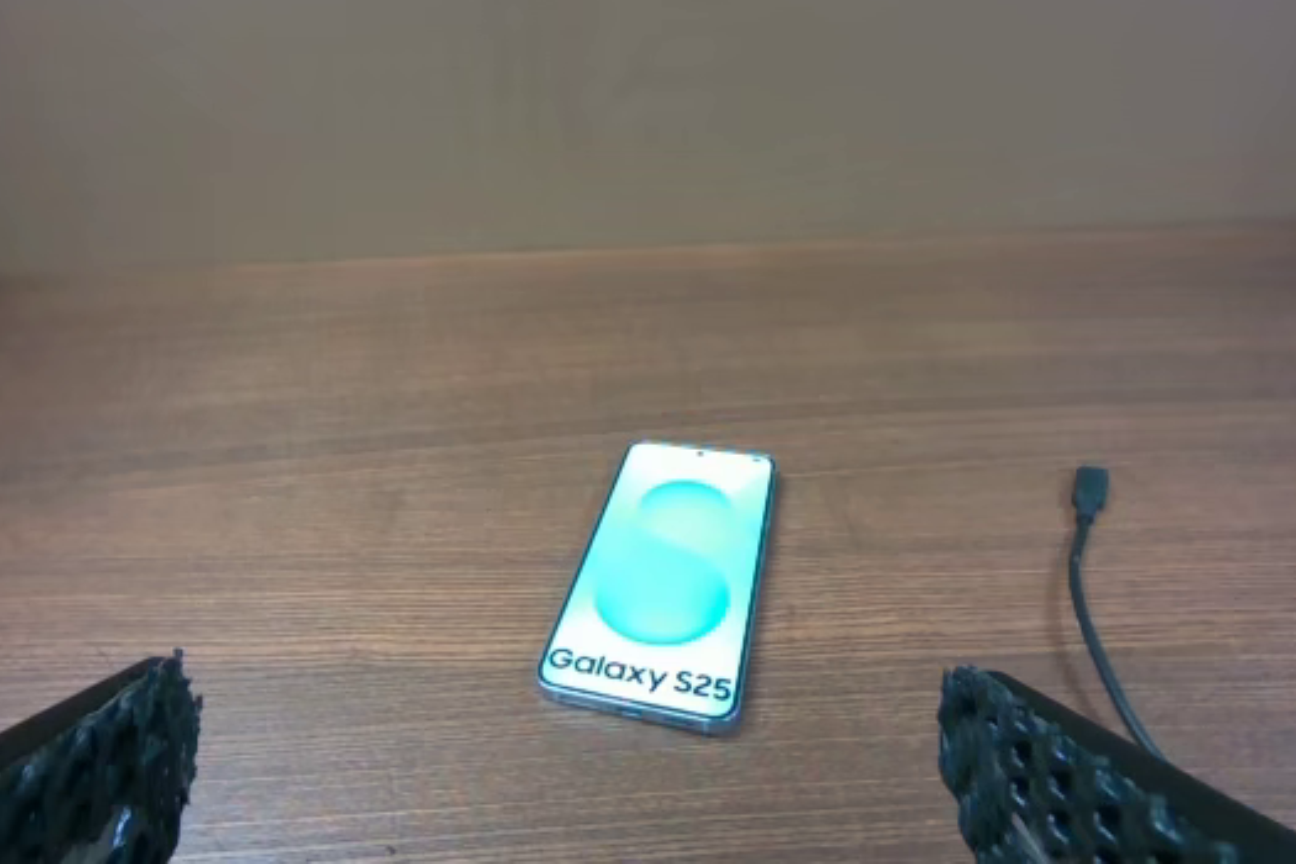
2.9 cm wide hole, the phone pass or not
Write 1 for yes and 0 for no.
0

Let me know the depth of the phone. No need to be exact.
29 cm.

